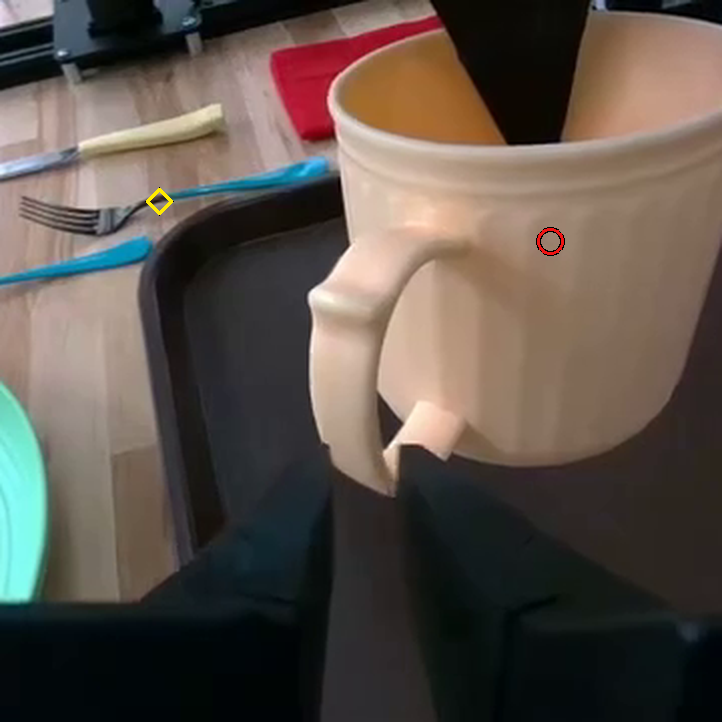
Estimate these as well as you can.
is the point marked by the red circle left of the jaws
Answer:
No
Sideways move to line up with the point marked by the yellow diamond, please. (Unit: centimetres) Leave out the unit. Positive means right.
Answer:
-11.7
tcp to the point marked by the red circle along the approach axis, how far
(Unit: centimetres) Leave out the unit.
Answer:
2.1
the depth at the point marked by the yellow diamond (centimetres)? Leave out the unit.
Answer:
44.7
